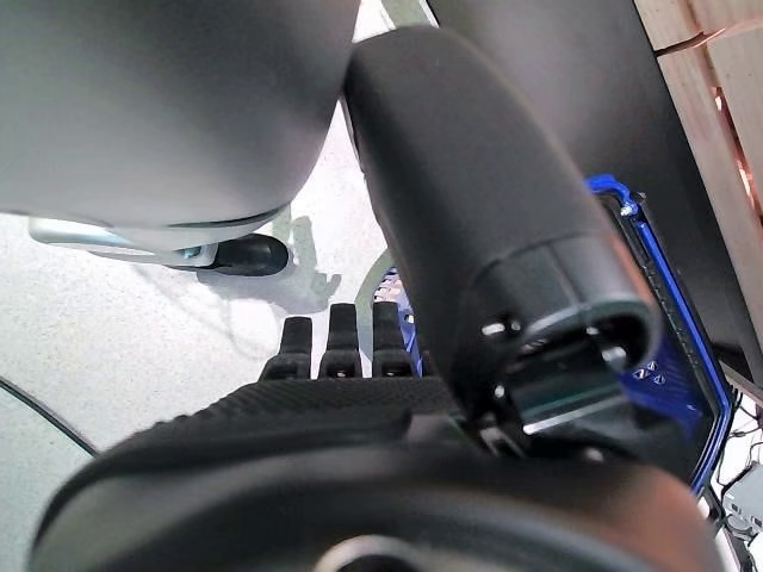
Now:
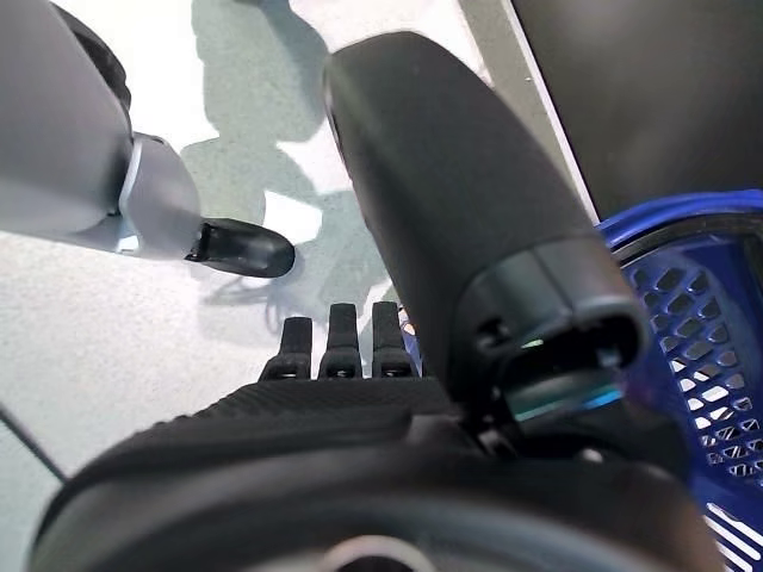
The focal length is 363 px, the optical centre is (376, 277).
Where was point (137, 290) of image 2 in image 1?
[159, 299]
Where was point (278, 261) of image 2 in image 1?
[274, 262]
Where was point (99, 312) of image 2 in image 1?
[129, 321]
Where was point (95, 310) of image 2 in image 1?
[125, 320]
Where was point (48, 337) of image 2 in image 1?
[86, 348]
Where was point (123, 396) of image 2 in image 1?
[156, 390]
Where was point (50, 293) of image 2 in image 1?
[84, 310]
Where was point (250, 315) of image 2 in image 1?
[257, 310]
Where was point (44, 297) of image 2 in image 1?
[79, 314]
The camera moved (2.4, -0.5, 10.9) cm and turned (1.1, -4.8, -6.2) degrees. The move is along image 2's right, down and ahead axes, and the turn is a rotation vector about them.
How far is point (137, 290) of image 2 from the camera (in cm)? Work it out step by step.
Match in image 1: (159, 299)
Lens distortion: small
Without the rotation = (159, 299) rotated by (-1.1, 4.8, 6.2) degrees = (197, 284)
Parallax in x = 197 - 137 = 60 px
Pixels from centre = 197 - 376 = -179 px
Depth = (focal length * move right - pixels from centre * move ahead) / parallax = (363 * 2.4 - (-179) * 10.9) / 60 = (871.2 - (-1951.1)) / 60 = 2822.3 / 60 = 47.0 cm
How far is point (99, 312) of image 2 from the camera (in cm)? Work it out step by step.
Match in image 1: (129, 321)
Lens distortion: small
Without the rotation = (129, 321) rotated by (-1.1, 4.8, 6.2) degrees = (167, 302)
Parallax in x = 167 - 99 = 68 px
Pixels from centre = 167 - 376 = -209 px
Depth = (focal length * move right - pixels from centre * move ahead) / parallax = (363 * 2.4 - (-209) * 10.9) / 68 = (871.2 - (-2278.1)) / 68 = 3149.3 / 68 = 46.3 cm
